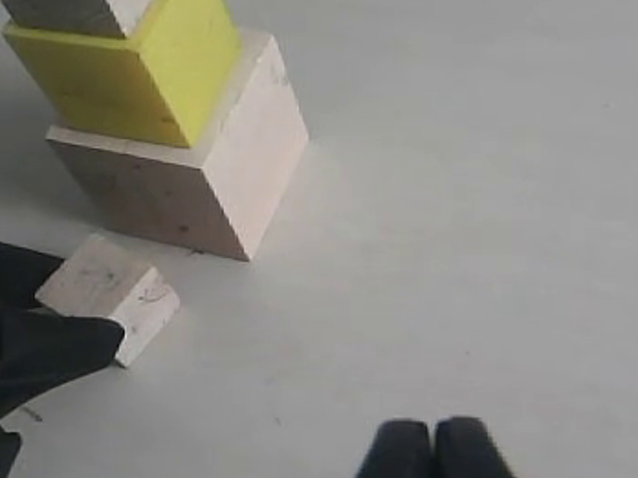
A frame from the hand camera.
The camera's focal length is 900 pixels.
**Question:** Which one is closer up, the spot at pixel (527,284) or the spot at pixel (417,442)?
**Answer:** the spot at pixel (417,442)

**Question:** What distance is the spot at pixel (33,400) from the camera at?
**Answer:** 0.441 m

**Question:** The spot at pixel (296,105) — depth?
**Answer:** 0.469 m

